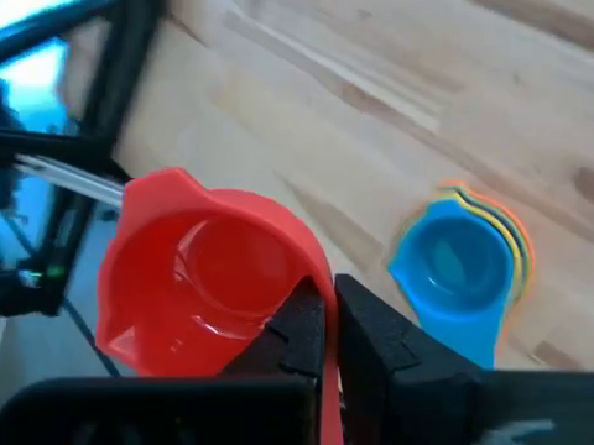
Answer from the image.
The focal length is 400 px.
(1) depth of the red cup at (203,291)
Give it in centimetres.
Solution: It's 12.4 cm away.
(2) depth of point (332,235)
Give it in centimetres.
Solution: It's 35.5 cm away.
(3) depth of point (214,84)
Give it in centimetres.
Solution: It's 41.8 cm away.
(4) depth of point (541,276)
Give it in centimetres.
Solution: It's 27.2 cm away.
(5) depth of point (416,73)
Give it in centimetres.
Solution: It's 30.8 cm away.
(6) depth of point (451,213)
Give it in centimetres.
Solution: It's 23.8 cm away.
